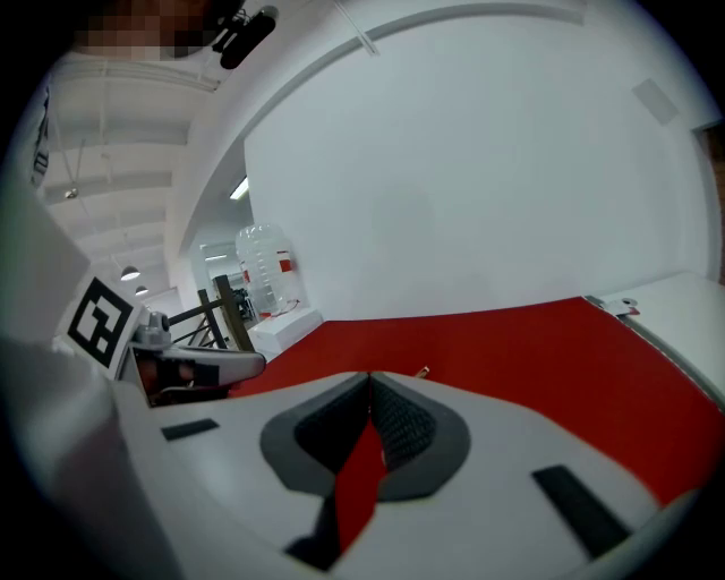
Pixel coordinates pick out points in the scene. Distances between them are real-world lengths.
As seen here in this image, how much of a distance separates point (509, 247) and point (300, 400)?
0.69 meters

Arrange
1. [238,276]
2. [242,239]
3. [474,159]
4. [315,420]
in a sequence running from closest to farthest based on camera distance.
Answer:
[315,420] → [474,159] → [242,239] → [238,276]

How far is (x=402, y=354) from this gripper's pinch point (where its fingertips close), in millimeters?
415

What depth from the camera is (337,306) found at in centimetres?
85.2

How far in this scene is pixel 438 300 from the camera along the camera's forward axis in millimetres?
633

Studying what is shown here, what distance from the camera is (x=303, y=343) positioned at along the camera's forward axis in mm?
706

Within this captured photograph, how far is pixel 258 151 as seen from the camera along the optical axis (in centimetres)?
81.8

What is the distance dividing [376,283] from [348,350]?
30.1 cm

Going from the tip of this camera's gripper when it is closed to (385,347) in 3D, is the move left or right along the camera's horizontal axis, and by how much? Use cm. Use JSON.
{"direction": "right", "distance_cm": 7.0}

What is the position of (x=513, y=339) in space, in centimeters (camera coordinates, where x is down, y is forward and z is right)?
(13.9, 37.2, 40.2)

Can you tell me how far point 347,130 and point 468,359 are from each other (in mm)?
949

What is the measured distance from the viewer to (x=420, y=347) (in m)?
0.49

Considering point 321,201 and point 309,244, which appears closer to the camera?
point 321,201

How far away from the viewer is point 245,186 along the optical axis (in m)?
2.58

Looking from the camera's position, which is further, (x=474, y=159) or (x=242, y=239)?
(x=242, y=239)

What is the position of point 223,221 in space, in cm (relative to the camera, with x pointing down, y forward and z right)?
(-171.2, 345.8, -363.9)

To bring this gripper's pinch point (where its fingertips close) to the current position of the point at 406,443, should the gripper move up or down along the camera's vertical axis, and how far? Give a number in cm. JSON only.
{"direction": "down", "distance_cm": 2.0}

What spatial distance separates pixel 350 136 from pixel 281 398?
874 mm

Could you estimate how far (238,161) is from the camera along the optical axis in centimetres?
236.2

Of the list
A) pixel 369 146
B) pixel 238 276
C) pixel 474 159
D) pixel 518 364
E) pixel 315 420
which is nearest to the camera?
pixel 315 420

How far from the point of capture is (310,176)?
716 mm

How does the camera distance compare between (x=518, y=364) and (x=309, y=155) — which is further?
(x=309, y=155)

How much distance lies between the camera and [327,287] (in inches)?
33.25

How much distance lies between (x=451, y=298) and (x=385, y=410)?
61.1 centimetres

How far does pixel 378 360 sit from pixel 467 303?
1.287ft

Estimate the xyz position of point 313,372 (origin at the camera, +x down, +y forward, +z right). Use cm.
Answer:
(26.1, 49.0, -16.6)

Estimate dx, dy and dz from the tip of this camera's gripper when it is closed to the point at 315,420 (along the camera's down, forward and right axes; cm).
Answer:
(0.1, -4.8, -1.4)
